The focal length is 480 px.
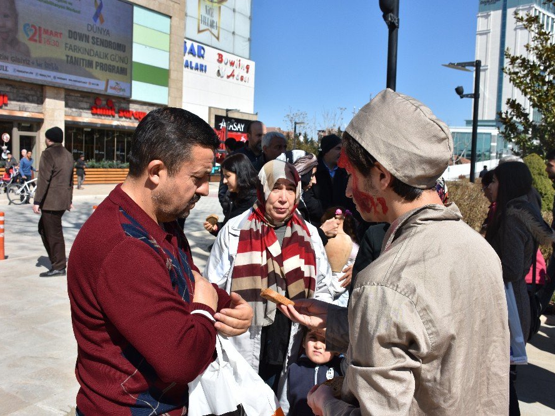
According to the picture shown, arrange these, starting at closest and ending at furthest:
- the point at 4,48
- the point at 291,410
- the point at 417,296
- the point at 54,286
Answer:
the point at 417,296 → the point at 291,410 → the point at 54,286 → the point at 4,48

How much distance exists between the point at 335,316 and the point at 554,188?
504 inches

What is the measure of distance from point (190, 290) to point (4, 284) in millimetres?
6487

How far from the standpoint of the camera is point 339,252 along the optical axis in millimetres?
4094

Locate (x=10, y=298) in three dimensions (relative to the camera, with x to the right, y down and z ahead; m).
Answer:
(-3.51, 1.19, 6.34)

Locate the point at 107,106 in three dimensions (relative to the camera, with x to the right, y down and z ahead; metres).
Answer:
(-10.47, -6.27, 29.68)

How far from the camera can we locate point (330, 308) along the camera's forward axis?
6.05 ft

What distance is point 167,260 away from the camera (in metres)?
1.54

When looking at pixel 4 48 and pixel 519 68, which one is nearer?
pixel 519 68

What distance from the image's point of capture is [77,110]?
2800cm

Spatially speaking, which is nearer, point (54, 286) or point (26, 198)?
point (54, 286)

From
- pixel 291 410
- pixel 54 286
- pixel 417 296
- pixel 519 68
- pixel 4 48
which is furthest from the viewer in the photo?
pixel 4 48

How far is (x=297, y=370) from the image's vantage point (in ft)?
9.90

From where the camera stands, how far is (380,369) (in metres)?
1.17

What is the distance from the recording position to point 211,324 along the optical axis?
1567mm

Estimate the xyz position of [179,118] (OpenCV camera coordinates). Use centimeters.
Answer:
(-33, -30, 163)

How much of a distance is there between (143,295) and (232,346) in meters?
0.57

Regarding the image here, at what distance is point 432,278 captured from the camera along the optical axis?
1.22 m

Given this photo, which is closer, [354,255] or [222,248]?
[222,248]

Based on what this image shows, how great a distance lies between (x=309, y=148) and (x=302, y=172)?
2328cm

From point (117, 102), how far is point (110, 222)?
3109 cm

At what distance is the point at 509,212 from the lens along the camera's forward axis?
3565mm

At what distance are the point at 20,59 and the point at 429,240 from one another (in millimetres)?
28437
